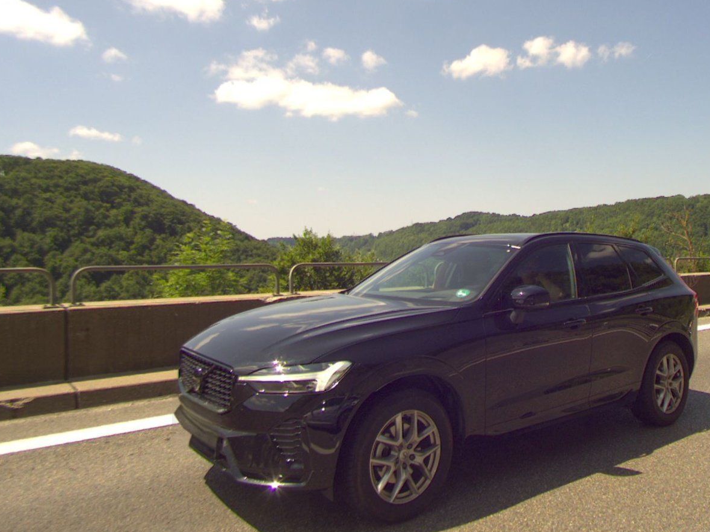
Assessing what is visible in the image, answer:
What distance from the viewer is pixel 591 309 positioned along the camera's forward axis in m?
4.18

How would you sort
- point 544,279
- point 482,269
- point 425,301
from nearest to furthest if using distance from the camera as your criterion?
1. point 425,301
2. point 544,279
3. point 482,269

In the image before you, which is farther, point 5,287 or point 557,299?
point 5,287

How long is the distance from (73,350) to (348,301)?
3757 millimetres

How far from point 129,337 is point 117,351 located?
0.59ft

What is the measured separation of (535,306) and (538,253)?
54 cm

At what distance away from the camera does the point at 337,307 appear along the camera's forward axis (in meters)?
4.04

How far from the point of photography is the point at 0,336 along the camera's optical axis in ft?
20.7

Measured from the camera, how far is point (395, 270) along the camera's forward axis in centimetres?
532

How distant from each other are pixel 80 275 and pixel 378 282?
3.52m

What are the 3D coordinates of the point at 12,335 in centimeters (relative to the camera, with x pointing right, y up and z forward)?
(-327, -64, 632)

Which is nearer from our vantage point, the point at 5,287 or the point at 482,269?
the point at 482,269

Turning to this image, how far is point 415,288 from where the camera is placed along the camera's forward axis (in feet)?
14.6

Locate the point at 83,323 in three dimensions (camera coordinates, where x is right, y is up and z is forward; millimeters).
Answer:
(-2774, -569, 6687)

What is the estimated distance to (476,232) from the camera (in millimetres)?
5510

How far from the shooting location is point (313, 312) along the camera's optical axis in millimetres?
3947

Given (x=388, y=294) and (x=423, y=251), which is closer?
(x=388, y=294)

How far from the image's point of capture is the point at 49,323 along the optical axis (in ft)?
21.4

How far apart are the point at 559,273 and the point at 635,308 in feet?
2.27

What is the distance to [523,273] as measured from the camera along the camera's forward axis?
159 inches

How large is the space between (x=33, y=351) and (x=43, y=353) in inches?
3.7

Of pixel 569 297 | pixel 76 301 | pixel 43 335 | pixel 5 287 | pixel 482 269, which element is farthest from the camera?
pixel 5 287

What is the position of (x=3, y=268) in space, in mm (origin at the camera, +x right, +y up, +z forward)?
(-3442, -9, 6478)
